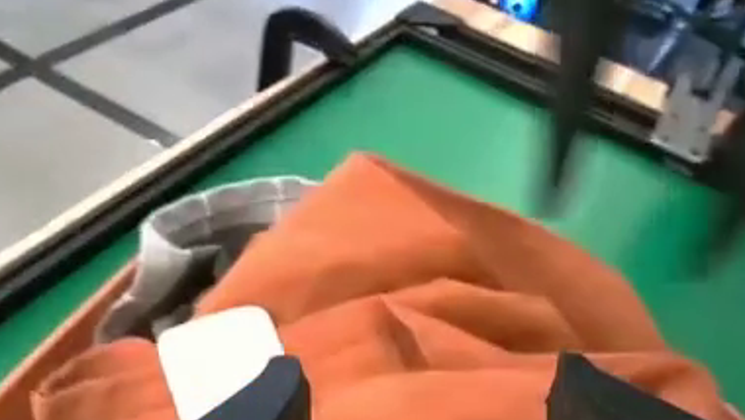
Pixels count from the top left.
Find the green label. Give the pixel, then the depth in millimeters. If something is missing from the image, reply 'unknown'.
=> unknown
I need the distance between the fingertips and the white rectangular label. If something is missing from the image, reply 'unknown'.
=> ~117 millimeters
